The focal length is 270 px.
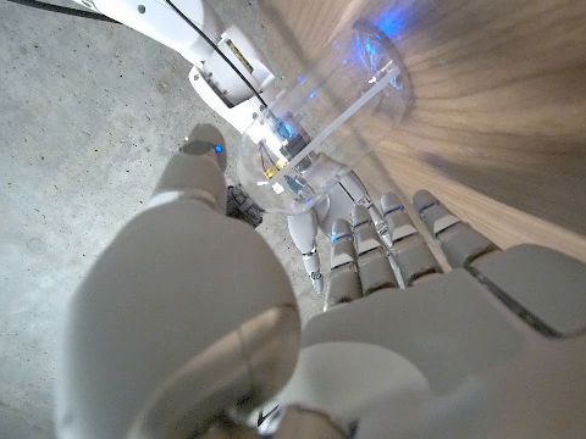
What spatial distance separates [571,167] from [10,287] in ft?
4.043

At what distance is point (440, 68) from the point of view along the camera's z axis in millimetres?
121

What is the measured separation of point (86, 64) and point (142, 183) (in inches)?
10.85

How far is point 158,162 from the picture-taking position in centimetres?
79.7

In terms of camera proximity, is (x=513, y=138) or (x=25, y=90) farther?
(x=25, y=90)

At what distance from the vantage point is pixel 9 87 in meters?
0.730

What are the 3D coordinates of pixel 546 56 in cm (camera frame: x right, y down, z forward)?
(7.4, -4.4, 7.2)

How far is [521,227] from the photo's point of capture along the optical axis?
0.482 ft

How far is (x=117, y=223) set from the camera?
33.26 inches

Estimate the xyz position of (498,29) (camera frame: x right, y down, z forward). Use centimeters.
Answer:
(6.6, -5.6, 8.1)

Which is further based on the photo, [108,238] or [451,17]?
[108,238]

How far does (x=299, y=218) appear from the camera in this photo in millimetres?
370

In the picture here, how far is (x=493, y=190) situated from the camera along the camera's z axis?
150 mm

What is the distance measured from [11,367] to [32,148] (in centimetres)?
68.3

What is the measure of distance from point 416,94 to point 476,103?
0.051 meters

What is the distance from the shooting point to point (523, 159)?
10.8 cm

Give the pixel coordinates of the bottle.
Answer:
(320, 132)
